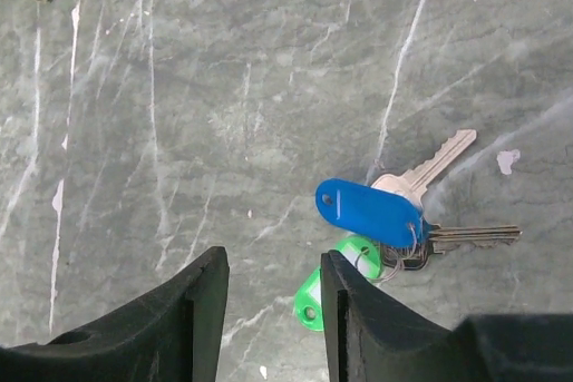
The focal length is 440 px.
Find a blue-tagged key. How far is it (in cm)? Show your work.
Position in the image: (385, 217)
Edges: (315, 194), (424, 230)
Apparent size = √((424 - 315)² + (230 - 194)²) = 115 px
Actual size ≈ 4.9 cm
Distance from the camera = focal length · actual size / apparent size = 440 · 4.9 / 115 = 18.7 cm
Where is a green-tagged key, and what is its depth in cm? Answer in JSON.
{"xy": [360, 251], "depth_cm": 18.5}
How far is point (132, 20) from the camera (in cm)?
26.0
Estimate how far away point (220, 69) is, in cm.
22.8
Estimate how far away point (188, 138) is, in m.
0.23
